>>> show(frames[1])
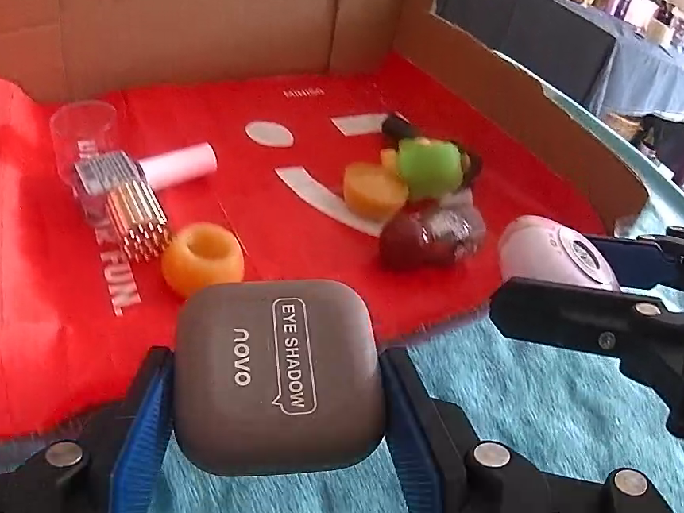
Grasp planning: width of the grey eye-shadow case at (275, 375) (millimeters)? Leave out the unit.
47

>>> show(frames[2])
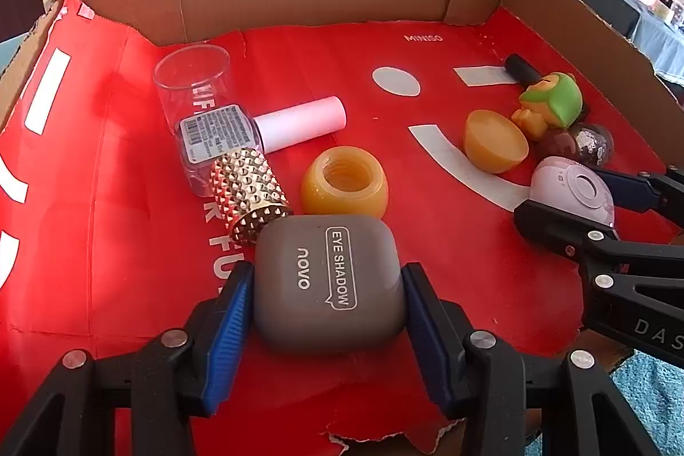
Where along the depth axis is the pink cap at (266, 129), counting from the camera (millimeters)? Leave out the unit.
150

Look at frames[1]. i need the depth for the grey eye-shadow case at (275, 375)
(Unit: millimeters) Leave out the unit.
105

